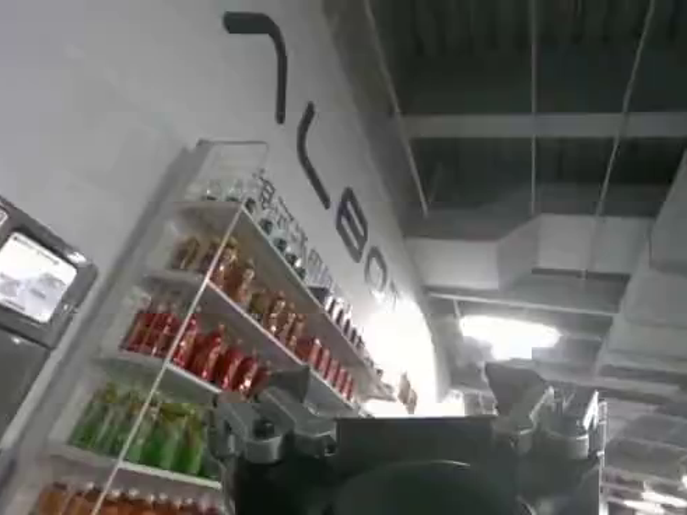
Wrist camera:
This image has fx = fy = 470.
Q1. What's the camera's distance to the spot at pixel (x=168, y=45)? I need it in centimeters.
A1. 191 centimeters.

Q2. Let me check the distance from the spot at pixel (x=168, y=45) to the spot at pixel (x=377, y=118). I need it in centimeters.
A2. 257 centimeters.

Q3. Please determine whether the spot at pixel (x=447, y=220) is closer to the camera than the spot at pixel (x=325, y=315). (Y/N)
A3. N.

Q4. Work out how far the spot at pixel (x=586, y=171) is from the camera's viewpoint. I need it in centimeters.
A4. 465 centimeters.

